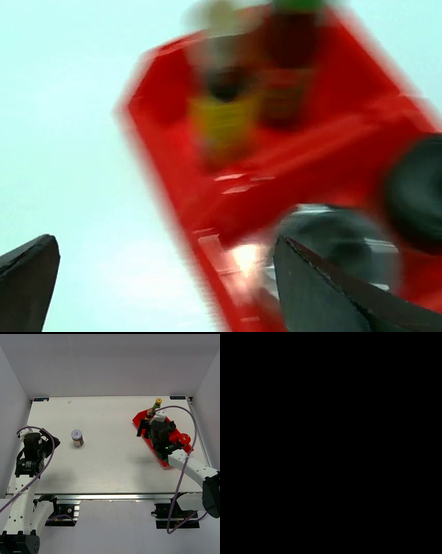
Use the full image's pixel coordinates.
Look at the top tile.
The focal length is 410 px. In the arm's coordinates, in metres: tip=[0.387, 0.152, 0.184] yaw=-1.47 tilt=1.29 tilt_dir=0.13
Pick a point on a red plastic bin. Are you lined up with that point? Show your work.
Red plastic bin: pixel (348, 117)
Going straight down, the gripper lands at: (197, 311)
Offset right in the image: about 0.107 m
Offset up in the image: about 0.114 m
Image right, in the arm's axes = (cos(yaw), sin(yaw)) = (cos(-1.47), sin(-1.47)) = (0.101, -0.995)
Image up, in the arm's axes = (-sin(yaw), cos(yaw)) = (0.995, 0.101)
Move = offset right * image right + offset up * image up = 0.107 * (0.101, -0.995) + 0.114 * (0.995, 0.101) = (0.124, -0.095) m
New position = tip + move = (0.387, 0.152) + (0.124, -0.095) = (0.511, 0.057) m
Distance to move = sqrt(0.124^2 + (-0.095)^2) = 0.156 m
Lined up (within 0.02 m)? 0.156 >= 0.02, so no
